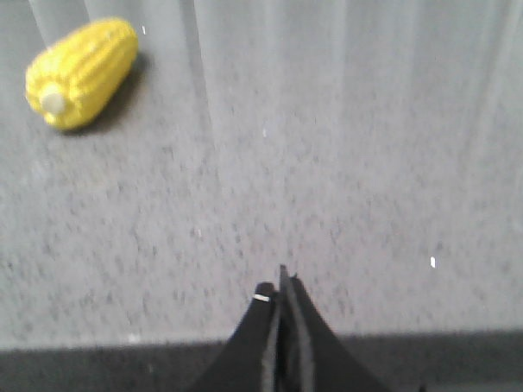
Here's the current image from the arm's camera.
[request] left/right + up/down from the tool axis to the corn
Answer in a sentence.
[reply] Move the gripper 0.136 m left and 0.045 m up.
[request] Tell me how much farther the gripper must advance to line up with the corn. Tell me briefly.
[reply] 0.192 m in the pointing direction.
